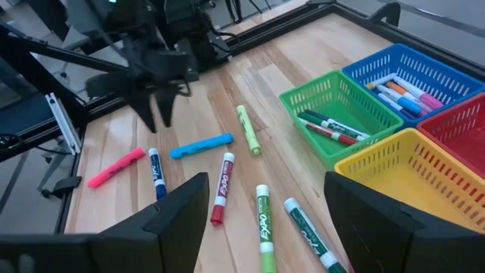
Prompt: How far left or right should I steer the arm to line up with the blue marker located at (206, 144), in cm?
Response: 7.8 centimeters to the left

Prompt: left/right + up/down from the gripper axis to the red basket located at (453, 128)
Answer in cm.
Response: 26.6 centimeters to the right, 4.5 centimeters down

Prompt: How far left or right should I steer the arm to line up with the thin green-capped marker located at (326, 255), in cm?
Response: 8.2 centimeters to the right

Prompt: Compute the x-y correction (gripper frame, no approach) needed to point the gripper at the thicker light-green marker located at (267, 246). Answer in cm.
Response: 1.8 centimeters to the right, 17.2 centimeters down

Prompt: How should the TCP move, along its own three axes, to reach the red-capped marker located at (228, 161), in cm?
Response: 3.6 centimeters to the left, 12.2 centimeters down, 26.8 centimeters forward

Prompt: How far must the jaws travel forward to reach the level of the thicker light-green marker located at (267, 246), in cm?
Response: about 13.7 centimeters

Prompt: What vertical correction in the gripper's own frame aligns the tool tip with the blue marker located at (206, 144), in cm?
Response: 11.1 centimeters down

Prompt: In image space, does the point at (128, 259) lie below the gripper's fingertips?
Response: yes

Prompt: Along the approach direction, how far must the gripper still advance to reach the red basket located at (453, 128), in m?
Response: about 0.210 meters

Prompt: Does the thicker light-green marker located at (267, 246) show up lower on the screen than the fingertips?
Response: yes

